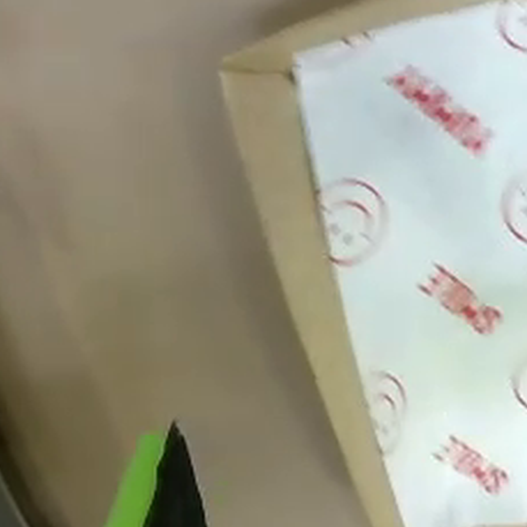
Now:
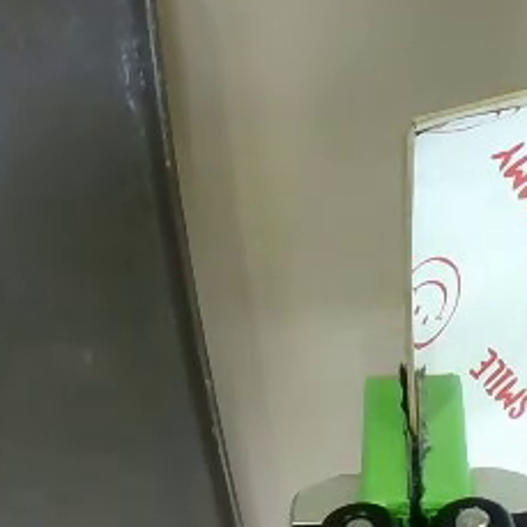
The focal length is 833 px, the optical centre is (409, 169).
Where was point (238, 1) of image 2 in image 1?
[29, 138]
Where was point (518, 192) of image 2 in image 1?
moved
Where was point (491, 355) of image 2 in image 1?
moved
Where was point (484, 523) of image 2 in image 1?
on the gripper
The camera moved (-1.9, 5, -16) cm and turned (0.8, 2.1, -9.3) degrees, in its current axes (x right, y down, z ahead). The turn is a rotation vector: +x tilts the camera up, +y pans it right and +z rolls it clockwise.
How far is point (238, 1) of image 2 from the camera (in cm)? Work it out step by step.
Same point in image 1: (29, 138)
Lens distortion: too large to triangulate
Depth ≈ 33.1 cm
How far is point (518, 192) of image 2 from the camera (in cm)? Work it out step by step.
Same point in image 1: it moved, so can't triangulate
Depth ≈ 15.2 cm
